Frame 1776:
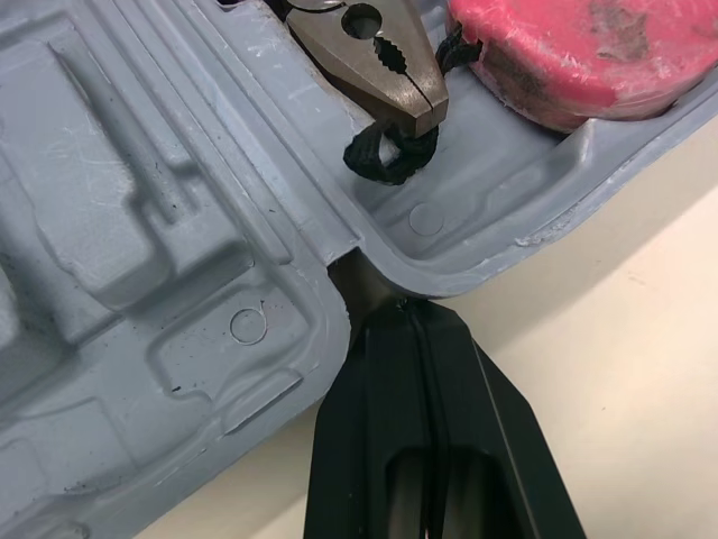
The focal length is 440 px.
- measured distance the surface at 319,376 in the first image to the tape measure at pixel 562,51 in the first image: 8.8 cm
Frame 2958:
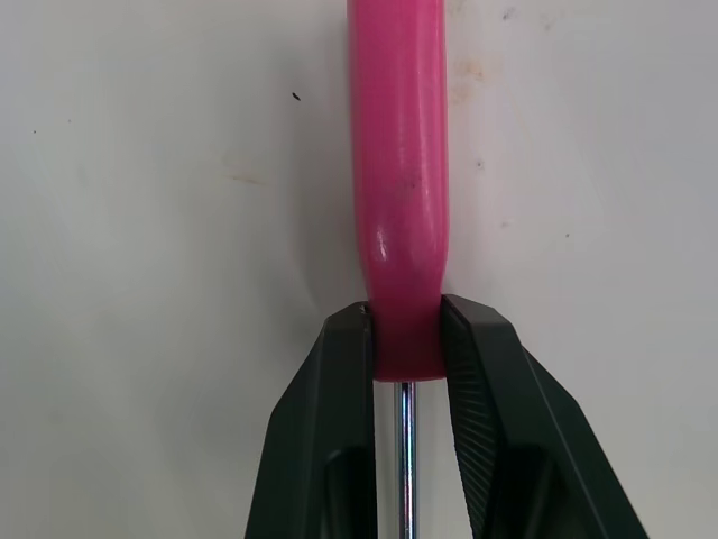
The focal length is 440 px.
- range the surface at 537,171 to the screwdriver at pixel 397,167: 3.8 cm
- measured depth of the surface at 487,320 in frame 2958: 7.7 cm
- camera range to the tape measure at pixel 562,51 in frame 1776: 9.9 cm
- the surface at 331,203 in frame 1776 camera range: 9.3 cm
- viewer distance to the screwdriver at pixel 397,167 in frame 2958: 8.4 cm
